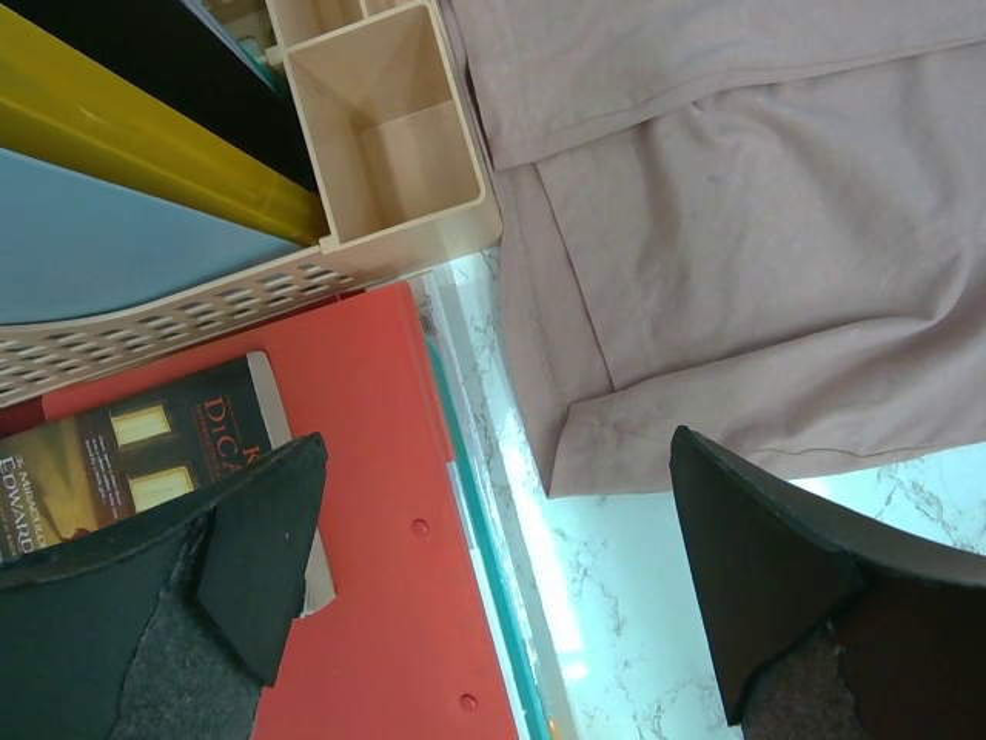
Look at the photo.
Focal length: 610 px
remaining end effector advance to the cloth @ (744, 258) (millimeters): 157
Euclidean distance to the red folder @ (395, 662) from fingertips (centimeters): 20
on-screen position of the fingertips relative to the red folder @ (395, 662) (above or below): above
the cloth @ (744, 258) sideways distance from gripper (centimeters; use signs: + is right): +12
